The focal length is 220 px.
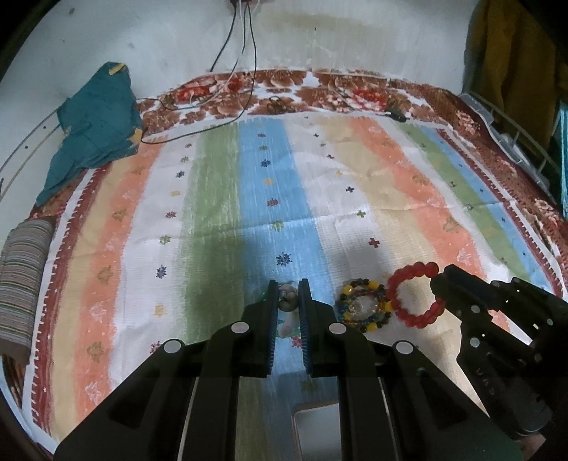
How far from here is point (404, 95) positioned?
691 mm

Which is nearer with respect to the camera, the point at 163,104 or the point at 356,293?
the point at 356,293

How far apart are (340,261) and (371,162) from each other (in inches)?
10.80

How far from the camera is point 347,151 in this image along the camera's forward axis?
0.477 metres

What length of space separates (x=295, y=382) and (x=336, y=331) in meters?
0.194

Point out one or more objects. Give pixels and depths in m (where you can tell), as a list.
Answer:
- red ring [413,294]
- multicoloured bead bracelet [363,306]
- striped roll [21,279]
- wire rack [514,134]
- striped cloth [248,177]: 0.416 m
- teal garment [95,120]

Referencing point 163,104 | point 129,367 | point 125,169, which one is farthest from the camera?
point 163,104

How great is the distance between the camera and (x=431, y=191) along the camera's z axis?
0.406 meters

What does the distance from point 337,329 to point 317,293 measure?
0.693ft

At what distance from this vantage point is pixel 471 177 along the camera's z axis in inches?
18.68

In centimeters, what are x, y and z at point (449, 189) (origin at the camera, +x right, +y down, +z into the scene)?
(39.8, -11.1, 42.3)

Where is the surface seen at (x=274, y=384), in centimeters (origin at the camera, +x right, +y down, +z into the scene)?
(-1.5, 17.3, 20.8)

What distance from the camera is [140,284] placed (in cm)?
27.2

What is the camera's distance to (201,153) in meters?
0.467

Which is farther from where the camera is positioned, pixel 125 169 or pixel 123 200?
pixel 125 169

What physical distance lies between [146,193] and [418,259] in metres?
0.533

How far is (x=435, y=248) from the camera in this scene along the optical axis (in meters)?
0.321

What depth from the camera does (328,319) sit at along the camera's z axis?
85mm
